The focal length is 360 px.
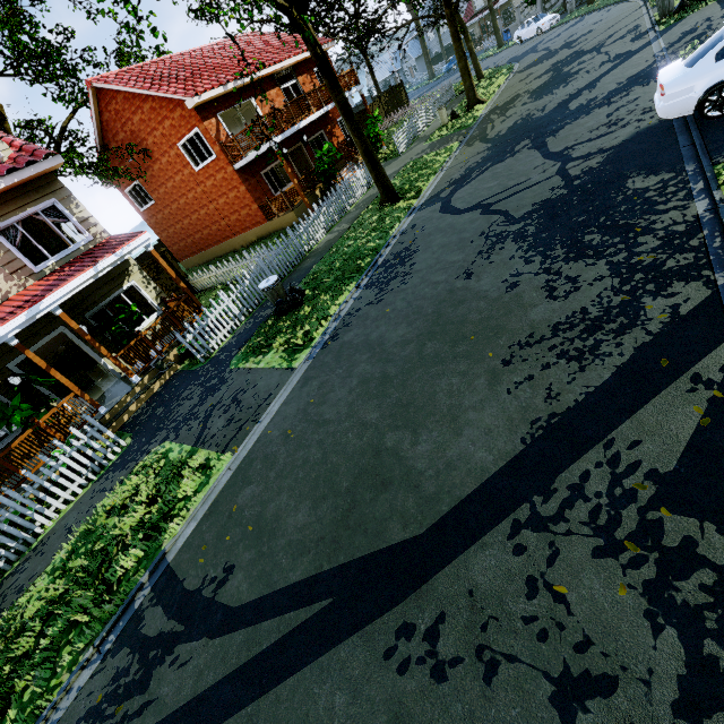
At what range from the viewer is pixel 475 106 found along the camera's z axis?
20625 mm

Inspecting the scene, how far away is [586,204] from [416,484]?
6748mm

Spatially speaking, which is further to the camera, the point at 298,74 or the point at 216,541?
the point at 298,74

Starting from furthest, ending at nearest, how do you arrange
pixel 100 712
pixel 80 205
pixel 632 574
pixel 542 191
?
1. pixel 80 205
2. pixel 542 191
3. pixel 100 712
4. pixel 632 574

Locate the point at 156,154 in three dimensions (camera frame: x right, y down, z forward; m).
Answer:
(-11.05, -11.17, 19.48)

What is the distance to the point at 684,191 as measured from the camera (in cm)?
616

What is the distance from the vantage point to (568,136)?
34.7 feet

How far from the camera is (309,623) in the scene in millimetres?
3787

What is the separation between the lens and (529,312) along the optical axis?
18.8 ft

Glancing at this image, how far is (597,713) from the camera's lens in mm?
2443

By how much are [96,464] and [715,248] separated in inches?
485

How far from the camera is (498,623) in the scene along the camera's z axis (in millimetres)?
3047

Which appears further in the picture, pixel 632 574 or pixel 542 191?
pixel 542 191

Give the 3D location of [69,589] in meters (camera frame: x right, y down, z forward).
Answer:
(-4.83, 3.77, 5.98)

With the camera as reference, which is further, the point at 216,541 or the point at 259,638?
the point at 216,541

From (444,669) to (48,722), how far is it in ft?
16.8

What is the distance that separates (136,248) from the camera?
1091 centimetres

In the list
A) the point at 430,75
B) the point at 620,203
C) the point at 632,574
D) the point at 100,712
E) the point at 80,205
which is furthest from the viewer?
the point at 430,75

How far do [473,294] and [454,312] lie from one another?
55 cm

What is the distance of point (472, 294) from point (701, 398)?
387 cm

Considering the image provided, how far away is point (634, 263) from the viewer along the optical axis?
214 inches

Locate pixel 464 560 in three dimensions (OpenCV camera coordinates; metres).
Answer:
(1.00, 1.94, 3.53)

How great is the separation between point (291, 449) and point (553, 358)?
4.22m
